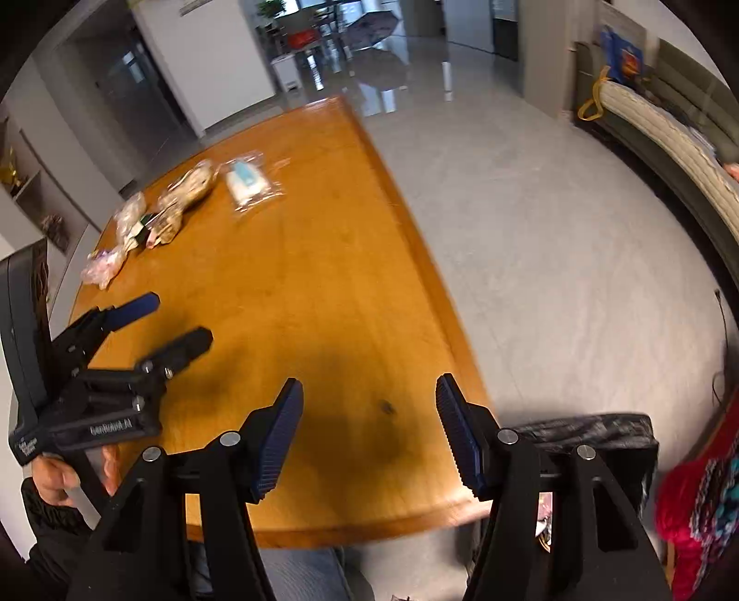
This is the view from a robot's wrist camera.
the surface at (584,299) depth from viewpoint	62.8 cm
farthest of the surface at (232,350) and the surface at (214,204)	The surface at (214,204)
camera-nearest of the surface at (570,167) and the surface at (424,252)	The surface at (424,252)
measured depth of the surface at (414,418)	19.3 cm
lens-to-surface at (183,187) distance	34.0 cm
